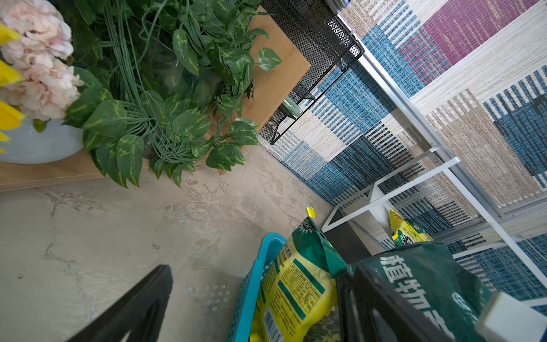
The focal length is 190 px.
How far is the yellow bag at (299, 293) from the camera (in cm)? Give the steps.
Physical size ≈ 8.6 cm
Opposite edges: (267, 271), (327, 312)
Size in pixels = √((327 − 267)² + (312 − 271)²) = 73 px
Distance = focal length × physical size ÷ size in pixels = 190 × 8.6 ÷ 73 = 22.4 cm
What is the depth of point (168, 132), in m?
0.238
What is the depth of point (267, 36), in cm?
32.9
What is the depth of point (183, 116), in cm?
24.2
